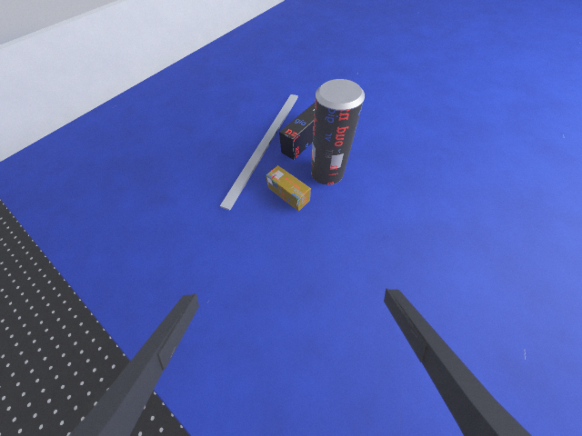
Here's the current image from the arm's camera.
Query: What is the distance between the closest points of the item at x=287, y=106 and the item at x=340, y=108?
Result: 91 mm
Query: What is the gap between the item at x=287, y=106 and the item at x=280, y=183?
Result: 38 mm
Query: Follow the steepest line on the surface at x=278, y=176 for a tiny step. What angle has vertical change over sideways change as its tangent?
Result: 1 deg
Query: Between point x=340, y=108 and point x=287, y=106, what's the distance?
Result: 245 mm
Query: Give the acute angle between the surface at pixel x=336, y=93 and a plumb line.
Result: 90 deg
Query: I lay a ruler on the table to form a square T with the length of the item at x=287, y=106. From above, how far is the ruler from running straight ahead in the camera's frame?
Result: 69 deg
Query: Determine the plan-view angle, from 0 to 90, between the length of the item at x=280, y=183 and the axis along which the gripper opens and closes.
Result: 45 deg
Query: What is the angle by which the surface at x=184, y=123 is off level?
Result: 0 deg
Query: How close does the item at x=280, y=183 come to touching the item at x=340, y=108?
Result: 32 mm
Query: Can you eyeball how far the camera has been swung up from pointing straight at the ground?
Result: 29 deg
